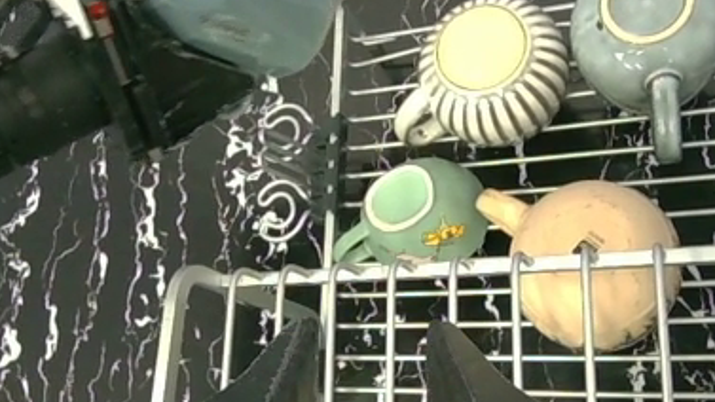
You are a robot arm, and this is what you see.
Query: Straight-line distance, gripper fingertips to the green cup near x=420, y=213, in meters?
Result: ~0.344 meters
